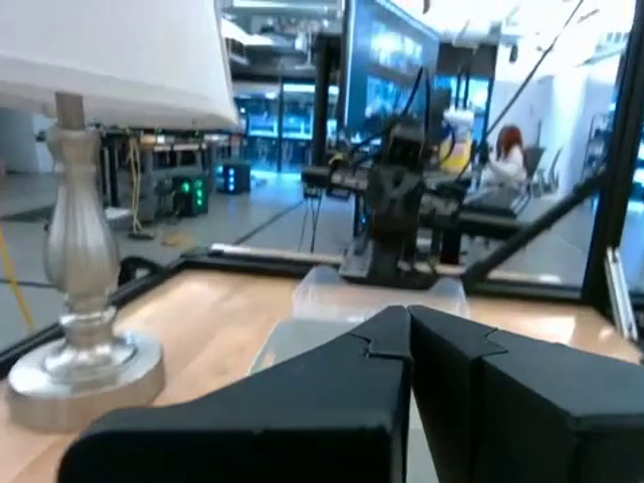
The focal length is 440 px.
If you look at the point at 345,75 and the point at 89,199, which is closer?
the point at 89,199

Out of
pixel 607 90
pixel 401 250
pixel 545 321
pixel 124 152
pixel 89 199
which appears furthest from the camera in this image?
pixel 124 152

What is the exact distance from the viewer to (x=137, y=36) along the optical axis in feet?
0.997

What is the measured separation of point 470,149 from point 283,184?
3587mm

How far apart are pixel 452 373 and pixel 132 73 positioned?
1.002ft

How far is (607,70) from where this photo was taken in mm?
3673

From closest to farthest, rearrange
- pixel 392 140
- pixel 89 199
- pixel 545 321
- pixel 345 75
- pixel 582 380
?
1. pixel 582 380
2. pixel 89 199
3. pixel 392 140
4. pixel 545 321
5. pixel 345 75

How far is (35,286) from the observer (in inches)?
114.38

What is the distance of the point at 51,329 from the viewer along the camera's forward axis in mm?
539

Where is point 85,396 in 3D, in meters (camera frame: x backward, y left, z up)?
(-0.395, 0.205, -0.135)

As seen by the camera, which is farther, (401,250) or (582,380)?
(401,250)

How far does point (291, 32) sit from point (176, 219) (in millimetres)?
2357

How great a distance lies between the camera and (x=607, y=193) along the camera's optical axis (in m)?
0.685

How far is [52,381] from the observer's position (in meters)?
0.408

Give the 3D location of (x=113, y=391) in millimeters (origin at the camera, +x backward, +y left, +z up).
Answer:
(-408, 188, -136)

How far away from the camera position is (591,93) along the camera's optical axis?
3.777 meters

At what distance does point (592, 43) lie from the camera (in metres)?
3.698

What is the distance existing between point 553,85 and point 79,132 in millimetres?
4493

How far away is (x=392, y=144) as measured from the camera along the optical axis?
577mm

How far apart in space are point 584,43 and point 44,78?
4.608m

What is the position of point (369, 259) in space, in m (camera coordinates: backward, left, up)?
(-0.796, -0.089, -0.034)

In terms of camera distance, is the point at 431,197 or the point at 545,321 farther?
the point at 545,321

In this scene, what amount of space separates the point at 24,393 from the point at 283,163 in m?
4.600
